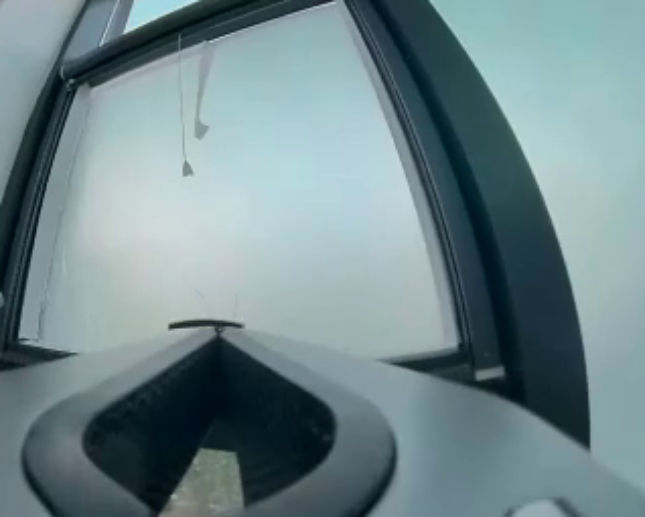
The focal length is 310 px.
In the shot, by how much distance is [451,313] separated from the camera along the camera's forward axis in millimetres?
391

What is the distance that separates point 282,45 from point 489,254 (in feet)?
1.845

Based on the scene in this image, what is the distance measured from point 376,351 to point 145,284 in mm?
383

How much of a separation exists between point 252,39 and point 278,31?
2.58 inches

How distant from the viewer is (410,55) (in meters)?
0.406

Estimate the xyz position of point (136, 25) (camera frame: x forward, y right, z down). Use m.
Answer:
(0.712, -0.602, -0.795)

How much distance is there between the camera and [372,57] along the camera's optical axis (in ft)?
1.547

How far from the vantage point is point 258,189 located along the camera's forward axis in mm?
495

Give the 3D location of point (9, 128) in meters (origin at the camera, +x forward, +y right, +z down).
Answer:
(0.431, -0.735, -0.277)

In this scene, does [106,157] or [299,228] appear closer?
[299,228]

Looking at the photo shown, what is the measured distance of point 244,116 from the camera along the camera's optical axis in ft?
1.737

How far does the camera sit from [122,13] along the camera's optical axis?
0.754 meters

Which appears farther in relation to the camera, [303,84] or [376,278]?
[303,84]

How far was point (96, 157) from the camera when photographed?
22.05 inches

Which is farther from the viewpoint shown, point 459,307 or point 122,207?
point 122,207

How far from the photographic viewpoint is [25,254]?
1.488 ft

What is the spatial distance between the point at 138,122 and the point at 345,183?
0.499 meters

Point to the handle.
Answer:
(203, 325)
